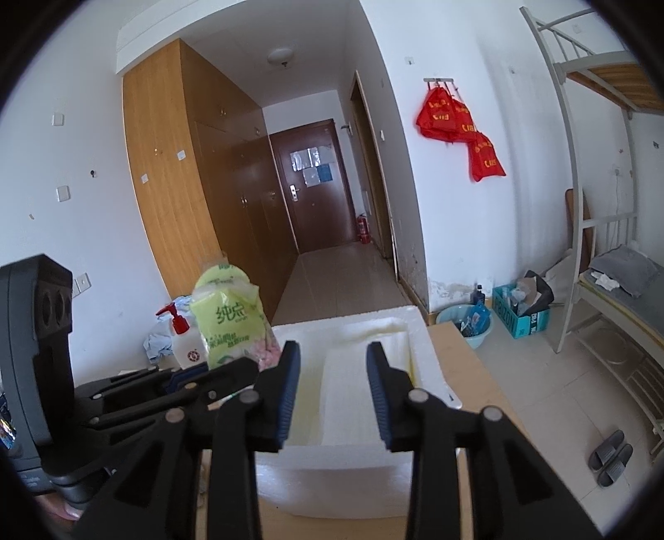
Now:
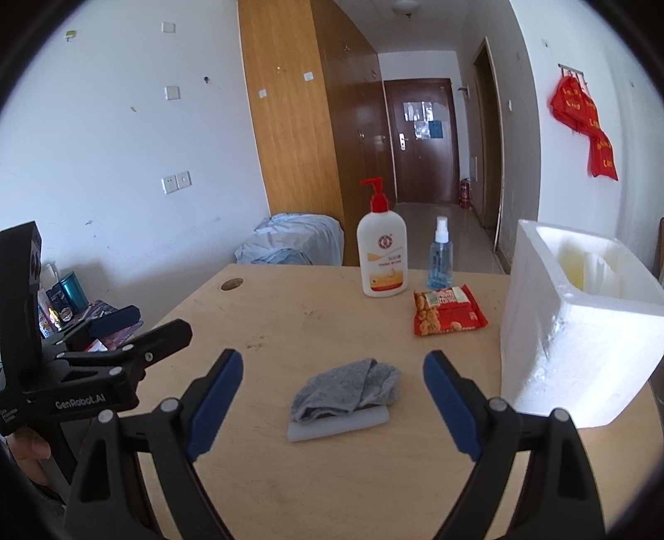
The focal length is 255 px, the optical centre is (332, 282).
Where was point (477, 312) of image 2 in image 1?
hidden
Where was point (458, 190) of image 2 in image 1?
[356, 227]
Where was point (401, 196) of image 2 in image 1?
[302, 247]
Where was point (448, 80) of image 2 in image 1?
[331, 120]
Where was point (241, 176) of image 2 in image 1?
[135, 266]
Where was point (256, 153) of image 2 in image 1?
[147, 239]
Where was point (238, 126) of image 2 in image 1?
[125, 216]
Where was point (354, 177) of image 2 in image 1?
[240, 246]
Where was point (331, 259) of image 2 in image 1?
hidden
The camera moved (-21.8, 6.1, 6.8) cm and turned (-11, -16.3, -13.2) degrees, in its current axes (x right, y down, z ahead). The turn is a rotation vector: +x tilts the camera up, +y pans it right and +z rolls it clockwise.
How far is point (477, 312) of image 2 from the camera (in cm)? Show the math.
In image 1: hidden, so can't triangulate
Estimated depth ≈ 32.9 cm
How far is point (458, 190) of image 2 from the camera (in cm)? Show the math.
In image 1: (356, 227)
Lens distortion: too large to triangulate
Estimated depth ≈ 338.9 cm
